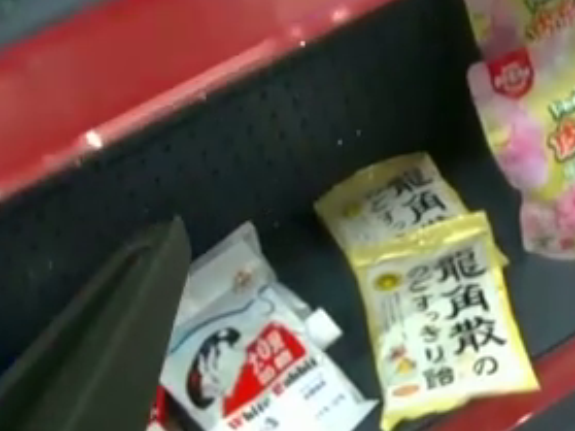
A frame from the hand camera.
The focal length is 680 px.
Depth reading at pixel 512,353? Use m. 0.517 m
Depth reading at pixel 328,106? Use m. 0.666 m
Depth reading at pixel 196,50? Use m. 0.245 m
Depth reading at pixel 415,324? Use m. 0.562 m
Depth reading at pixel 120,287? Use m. 0.110 m
